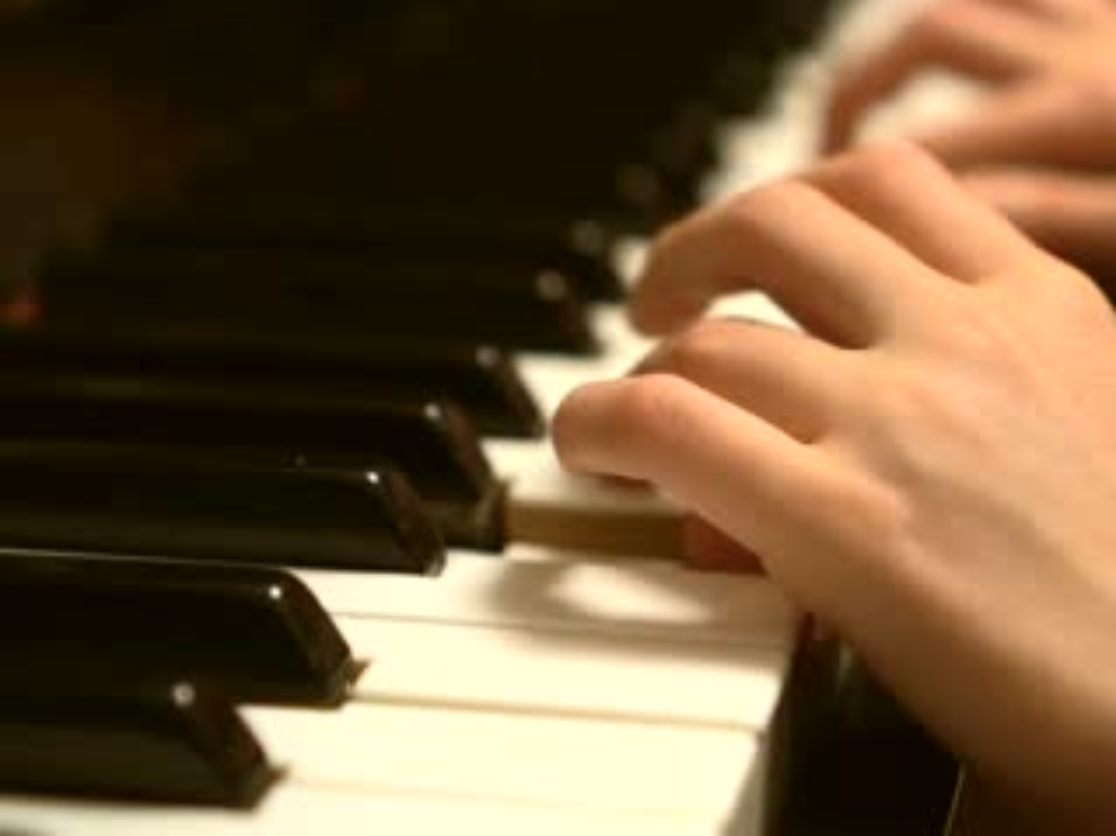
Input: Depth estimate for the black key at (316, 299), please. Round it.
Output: Looks like 0.49 meters.
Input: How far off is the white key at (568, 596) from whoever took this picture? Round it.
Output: Roughly 0.41 meters from the viewpoint.
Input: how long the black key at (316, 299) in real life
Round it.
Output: Best guess, 0.08 meters.
